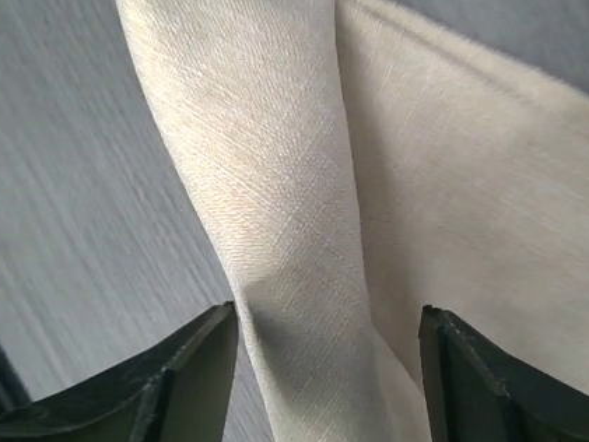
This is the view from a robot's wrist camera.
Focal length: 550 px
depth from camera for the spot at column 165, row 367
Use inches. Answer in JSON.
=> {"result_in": 3.8}
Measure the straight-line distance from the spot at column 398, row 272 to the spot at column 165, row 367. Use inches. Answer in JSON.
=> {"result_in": 3.4}
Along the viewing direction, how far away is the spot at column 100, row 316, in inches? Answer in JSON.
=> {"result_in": 9.0}
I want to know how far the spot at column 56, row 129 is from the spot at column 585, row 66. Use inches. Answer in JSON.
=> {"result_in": 7.1}
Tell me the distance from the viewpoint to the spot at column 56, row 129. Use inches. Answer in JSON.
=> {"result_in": 8.4}
